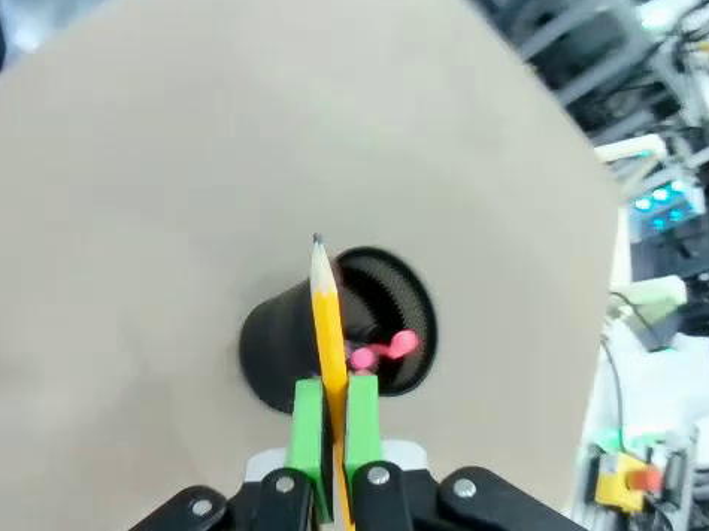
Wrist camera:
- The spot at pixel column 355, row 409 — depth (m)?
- 0.132 m
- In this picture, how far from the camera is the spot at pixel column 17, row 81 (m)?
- 0.302 m
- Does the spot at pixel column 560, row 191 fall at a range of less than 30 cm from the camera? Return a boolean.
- False
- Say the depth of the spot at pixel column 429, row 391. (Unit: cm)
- 41.7 cm
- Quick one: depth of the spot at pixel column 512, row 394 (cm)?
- 47.0 cm
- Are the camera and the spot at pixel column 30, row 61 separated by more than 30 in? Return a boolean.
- False
